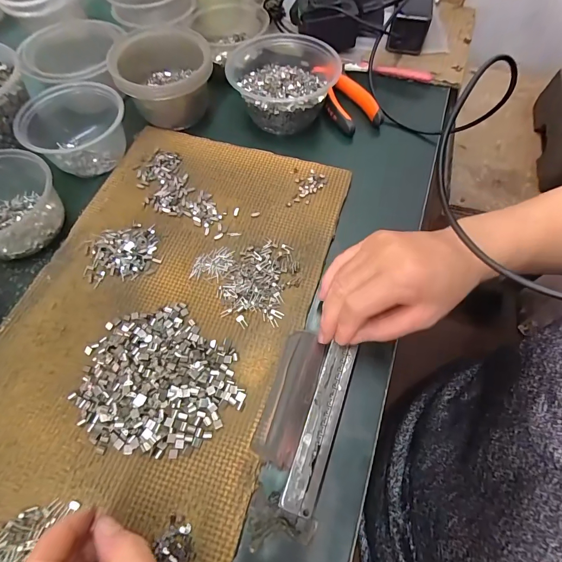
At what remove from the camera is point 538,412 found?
189 millimetres

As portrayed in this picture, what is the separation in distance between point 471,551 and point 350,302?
5.94 inches

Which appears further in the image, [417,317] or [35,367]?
[35,367]

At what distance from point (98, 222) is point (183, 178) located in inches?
4.07

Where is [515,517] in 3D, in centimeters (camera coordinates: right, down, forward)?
(11.9, 12.0, 17.3)

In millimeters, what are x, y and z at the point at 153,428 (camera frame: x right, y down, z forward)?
(-98, 113, 261)

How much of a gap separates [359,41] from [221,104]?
23.3 cm

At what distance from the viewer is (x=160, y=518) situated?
0.24 m

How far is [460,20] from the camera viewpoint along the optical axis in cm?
55.4

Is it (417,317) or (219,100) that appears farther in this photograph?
(219,100)

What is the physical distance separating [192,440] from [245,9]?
561 mm

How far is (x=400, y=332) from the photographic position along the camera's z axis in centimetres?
25.7

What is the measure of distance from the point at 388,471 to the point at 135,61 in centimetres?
56.0

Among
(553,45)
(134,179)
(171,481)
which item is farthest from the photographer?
(553,45)

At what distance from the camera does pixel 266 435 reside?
26.1cm

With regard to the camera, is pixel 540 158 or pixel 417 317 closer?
pixel 417 317

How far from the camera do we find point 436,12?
1.882 feet

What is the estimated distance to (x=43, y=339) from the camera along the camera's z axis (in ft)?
1.01

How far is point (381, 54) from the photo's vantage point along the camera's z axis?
0.51m

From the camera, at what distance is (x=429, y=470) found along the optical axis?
25.7 centimetres

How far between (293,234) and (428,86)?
326mm

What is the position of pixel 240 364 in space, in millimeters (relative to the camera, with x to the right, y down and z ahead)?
(-35, 71, 292)

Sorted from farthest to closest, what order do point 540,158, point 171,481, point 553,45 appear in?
point 553,45, point 540,158, point 171,481
